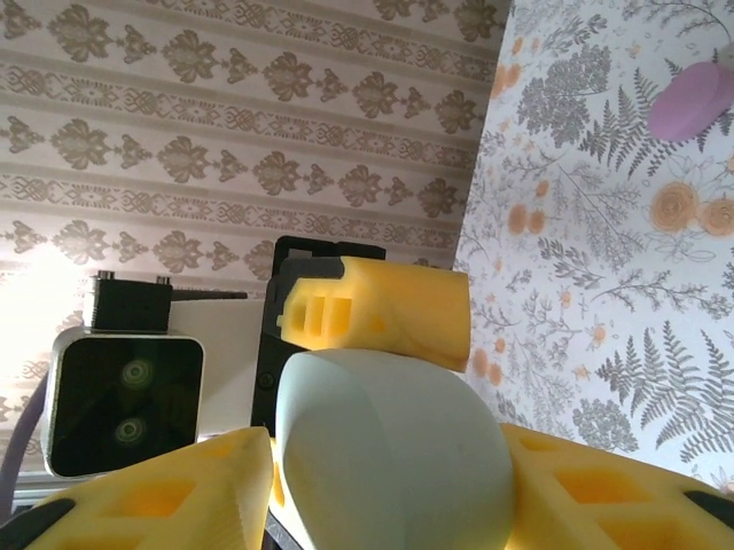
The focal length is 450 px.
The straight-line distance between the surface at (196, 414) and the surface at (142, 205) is 607 mm.
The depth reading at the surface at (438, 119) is 729 mm.
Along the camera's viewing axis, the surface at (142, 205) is 663 mm out.
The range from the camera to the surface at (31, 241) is 641 mm.
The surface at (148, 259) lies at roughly 688 mm from the camera.
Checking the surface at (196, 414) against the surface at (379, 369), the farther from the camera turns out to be the surface at (196, 414).
